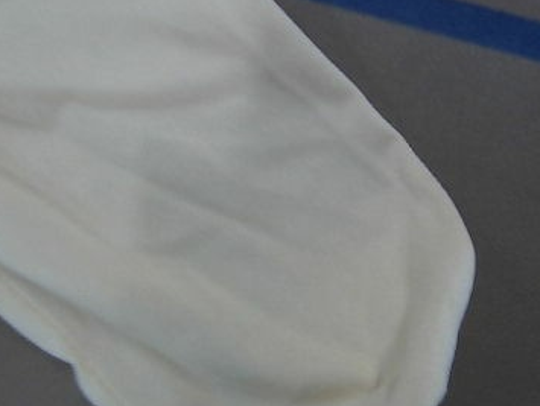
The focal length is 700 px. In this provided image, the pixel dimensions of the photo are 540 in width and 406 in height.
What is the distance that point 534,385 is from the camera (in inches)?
7.32

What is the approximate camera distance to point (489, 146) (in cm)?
18.1

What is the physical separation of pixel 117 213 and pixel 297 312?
0.178ft

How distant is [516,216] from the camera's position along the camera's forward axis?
18.2cm

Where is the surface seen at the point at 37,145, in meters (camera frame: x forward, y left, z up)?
(0.193, 0.062, 0.016)

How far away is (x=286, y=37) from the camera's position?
7.11 inches

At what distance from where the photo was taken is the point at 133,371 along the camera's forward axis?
0.634 feet

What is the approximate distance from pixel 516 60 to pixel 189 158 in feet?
0.294

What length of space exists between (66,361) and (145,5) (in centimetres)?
9.8

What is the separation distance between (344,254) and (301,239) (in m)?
0.012

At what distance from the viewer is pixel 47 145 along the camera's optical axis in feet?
0.631

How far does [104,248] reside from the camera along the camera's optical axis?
0.191m

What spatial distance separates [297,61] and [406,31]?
0.098ft

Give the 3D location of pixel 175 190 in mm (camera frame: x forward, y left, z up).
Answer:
(189, 25, 3)

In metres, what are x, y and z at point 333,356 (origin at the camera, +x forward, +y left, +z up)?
(0.183, -0.016, -0.039)

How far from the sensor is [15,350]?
0.201m

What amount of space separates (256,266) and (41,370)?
0.067 meters

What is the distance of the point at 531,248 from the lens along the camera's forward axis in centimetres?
18.2
